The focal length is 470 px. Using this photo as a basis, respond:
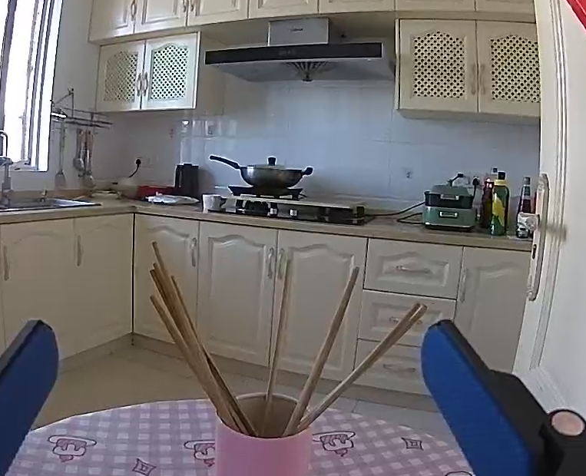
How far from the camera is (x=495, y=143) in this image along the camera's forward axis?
2.193m

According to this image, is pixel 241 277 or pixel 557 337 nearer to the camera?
pixel 557 337

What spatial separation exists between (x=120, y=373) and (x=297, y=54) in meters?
1.709

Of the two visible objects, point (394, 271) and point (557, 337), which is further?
point (394, 271)

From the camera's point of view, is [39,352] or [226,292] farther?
[226,292]

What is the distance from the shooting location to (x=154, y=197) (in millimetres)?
2510

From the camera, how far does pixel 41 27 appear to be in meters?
2.273

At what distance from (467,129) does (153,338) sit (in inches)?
76.43

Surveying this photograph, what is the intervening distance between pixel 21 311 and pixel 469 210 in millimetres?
1918

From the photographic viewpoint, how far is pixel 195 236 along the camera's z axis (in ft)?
7.362

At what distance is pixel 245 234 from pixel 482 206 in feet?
3.658

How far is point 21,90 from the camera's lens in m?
2.242

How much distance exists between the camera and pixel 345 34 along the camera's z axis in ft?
7.402

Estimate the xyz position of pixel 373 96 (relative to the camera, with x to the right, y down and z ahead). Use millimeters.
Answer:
(434, -733, 2393)

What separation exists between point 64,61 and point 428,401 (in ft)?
8.639

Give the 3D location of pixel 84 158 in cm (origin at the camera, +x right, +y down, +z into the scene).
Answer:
(-126.4, -47.3, 266.8)

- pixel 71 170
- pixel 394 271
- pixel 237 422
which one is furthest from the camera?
pixel 71 170

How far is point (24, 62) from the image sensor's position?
2.232m

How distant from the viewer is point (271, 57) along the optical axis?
2112 mm

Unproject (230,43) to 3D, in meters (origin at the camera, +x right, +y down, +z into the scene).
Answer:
(-0.337, -1.093, 2.498)

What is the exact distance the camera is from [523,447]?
77mm

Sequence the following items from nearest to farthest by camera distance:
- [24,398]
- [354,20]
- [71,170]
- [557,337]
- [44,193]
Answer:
[24,398], [557,337], [354,20], [44,193], [71,170]

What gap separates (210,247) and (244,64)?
90.7cm
